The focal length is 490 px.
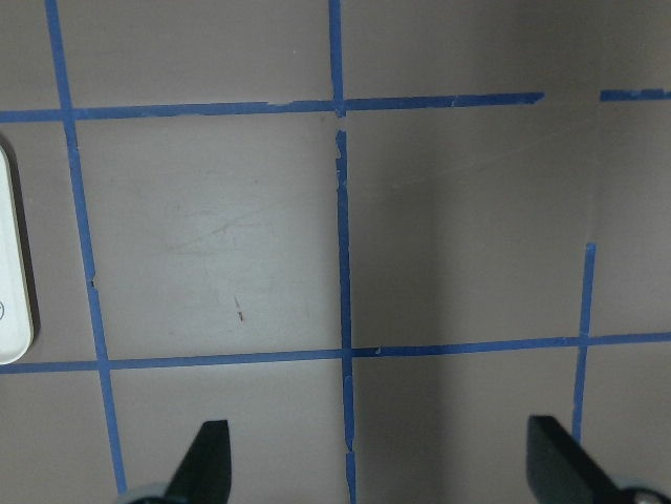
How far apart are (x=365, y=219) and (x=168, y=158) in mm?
188

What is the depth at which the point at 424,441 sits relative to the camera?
515mm

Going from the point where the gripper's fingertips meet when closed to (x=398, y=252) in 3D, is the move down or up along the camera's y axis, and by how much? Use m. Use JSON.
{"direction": "up", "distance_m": 0.059}

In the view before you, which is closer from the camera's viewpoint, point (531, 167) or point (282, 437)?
point (531, 167)

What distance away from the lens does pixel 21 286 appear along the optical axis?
1.492 feet

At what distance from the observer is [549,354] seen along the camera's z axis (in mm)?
497

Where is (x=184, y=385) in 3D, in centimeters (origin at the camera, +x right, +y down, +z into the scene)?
(-15.6, 13.3, 49.0)

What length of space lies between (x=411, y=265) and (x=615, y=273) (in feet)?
0.67

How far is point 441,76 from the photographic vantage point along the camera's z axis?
432mm

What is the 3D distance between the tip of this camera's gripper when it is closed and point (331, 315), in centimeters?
32.0

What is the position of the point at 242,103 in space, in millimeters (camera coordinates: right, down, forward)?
(-85, -133, 431)

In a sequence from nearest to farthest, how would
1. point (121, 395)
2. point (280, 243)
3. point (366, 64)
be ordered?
point (366, 64) < point (280, 243) < point (121, 395)

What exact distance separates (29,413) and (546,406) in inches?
20.95

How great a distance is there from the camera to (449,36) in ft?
1.39

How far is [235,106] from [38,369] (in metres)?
0.32

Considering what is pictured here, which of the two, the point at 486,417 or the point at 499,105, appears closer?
the point at 499,105

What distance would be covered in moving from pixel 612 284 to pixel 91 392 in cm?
53.2

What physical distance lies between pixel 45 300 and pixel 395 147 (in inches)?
14.28

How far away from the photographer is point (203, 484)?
4.63 inches

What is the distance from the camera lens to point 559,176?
1.496ft

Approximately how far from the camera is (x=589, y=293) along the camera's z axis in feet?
1.59

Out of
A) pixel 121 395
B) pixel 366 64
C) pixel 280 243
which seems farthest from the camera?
pixel 121 395

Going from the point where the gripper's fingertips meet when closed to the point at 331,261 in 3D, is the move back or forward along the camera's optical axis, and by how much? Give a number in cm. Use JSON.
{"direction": "forward", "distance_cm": 30.7}

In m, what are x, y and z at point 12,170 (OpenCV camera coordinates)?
(-0.294, -0.075, 0.436)

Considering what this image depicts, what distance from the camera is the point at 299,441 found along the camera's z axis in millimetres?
509

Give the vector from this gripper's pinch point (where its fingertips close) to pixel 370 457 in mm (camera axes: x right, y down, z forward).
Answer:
(22, 158, 356)

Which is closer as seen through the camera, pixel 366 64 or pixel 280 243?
pixel 366 64
